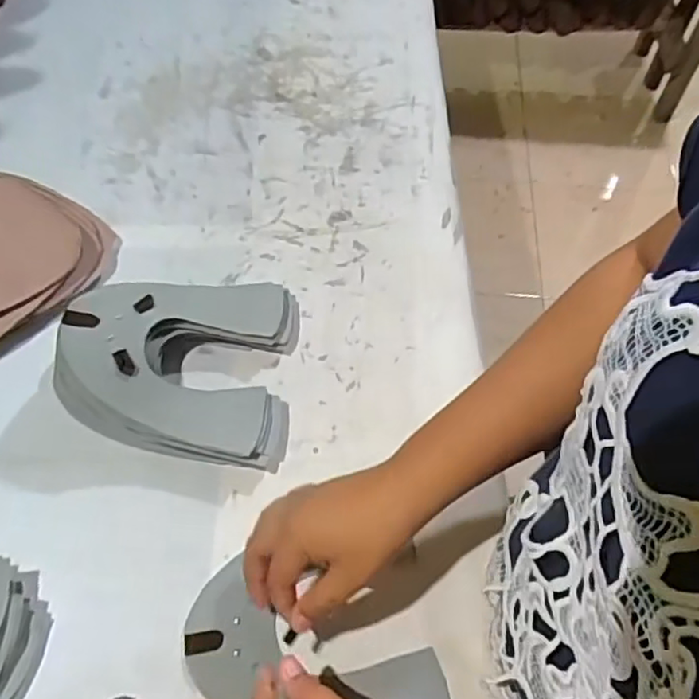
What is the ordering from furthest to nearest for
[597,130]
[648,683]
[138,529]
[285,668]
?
[597,130] > [138,529] > [285,668] > [648,683]

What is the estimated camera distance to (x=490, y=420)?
36.4 centimetres

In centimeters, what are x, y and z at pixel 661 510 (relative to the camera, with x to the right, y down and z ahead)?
(9.4, 4.8, 18.5)

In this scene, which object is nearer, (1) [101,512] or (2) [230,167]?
(1) [101,512]

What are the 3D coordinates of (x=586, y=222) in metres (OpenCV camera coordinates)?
(0.642, -0.344, 1.670)

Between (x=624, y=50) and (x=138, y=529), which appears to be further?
(x=624, y=50)

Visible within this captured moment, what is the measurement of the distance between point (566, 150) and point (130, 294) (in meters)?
1.66

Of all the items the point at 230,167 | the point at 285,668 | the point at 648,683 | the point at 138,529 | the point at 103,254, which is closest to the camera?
the point at 648,683

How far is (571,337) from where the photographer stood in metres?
0.36

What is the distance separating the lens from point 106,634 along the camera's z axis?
0.42 meters

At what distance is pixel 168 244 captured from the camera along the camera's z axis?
1.986ft

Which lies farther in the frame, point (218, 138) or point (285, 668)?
point (218, 138)

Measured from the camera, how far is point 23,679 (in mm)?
398

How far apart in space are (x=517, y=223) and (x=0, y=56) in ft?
4.04

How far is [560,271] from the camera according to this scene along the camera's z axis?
61.47 inches

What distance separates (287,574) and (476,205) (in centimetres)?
141.9

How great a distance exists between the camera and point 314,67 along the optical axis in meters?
0.76

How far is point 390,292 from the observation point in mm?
572

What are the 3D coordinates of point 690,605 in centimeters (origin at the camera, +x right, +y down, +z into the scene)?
(9.6, 7.2, 17.3)

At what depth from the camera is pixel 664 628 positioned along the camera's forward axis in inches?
6.94

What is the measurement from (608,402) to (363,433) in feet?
0.96

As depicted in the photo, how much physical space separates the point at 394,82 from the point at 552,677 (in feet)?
2.19

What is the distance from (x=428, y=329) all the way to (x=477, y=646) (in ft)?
0.83
